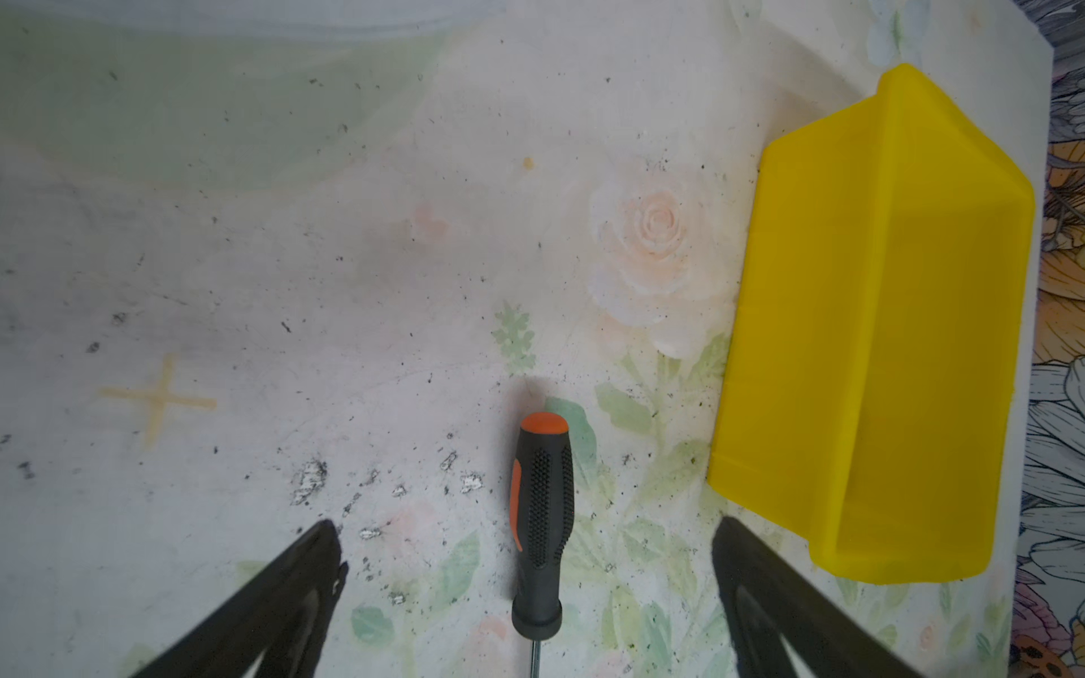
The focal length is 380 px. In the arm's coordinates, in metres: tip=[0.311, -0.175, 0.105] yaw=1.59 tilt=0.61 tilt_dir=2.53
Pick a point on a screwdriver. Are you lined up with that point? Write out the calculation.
Screwdriver: pixel (540, 502)
Spot straight below the gripper: (451, 445)
Gap right in the picture: about 0.033 m
Gap up in the picture: about -0.020 m
Picture right, in the arm's axes = (cos(yaw), sin(yaw)) = (cos(1.59), sin(1.59)) = (-0.019, 1.000)
Picture up, in the arm's axes = (-sin(yaw), cos(yaw)) = (-1.000, -0.019)
Move = gap right * picture right + gap up * picture up = 0.033 * (-0.019, 1.000) + (-0.020) * (-1.000, -0.019) = (0.019, 0.033) m
New position = tip + move = (0.311, -0.175) + (0.019, 0.033) = (0.330, -0.142) m
Length of the move = sqrt(0.019^2 + 0.033^2) = 0.038 m
Lined up (within 0.02 m)? 0.038 >= 0.02, so no
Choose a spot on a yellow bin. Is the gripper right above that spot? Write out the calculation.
Yellow bin: pixel (924, 196)
Spot straight below the gripper: (451, 445)
Gap right in the picture: about 0.336 m
Gap up in the picture: about 0.143 m
Picture right, in the arm's axes = (cos(yaw), sin(yaw)) = (cos(1.59), sin(1.59)) = (-0.019, 1.000)
Picture up, in the arm's axes = (-sin(yaw), cos(yaw)) = (-1.000, -0.019)
Move = gap right * picture right + gap up * picture up = 0.336 * (-0.019, 1.000) + 0.143 * (-1.000, -0.019) = (-0.149, 0.333) m
New position = tip + move = (0.311, -0.175) + (-0.149, 0.333) = (0.162, 0.158) m
Length of the move = sqrt((-0.149)^2 + 0.333^2) = 0.365 m
Lined up (within 0.02 m)? 0.365 >= 0.02, so no
